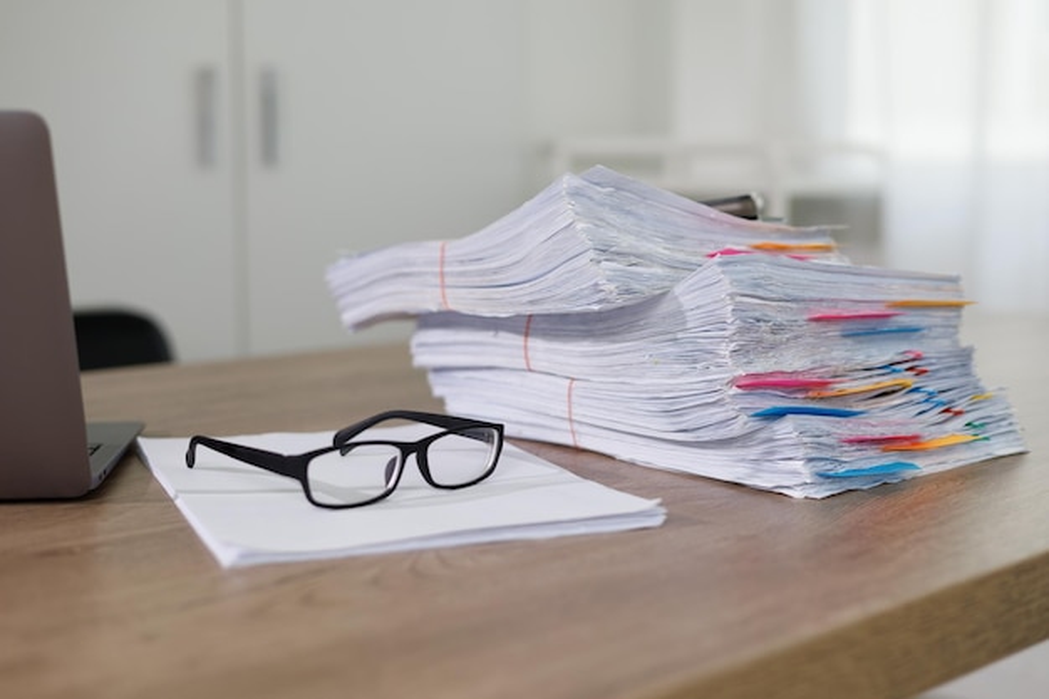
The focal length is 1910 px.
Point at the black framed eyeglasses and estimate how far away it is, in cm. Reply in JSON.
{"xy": [377, 458], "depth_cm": 115.9}
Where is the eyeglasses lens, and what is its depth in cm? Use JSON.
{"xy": [354, 473], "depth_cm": 111.2}
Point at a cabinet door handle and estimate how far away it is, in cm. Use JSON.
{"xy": [205, 116], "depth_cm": 310.1}
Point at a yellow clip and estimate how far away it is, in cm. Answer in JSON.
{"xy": [863, 388], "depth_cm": 113.3}
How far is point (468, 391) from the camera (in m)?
1.320
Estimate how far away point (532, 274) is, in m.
1.182
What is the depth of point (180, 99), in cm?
306.3
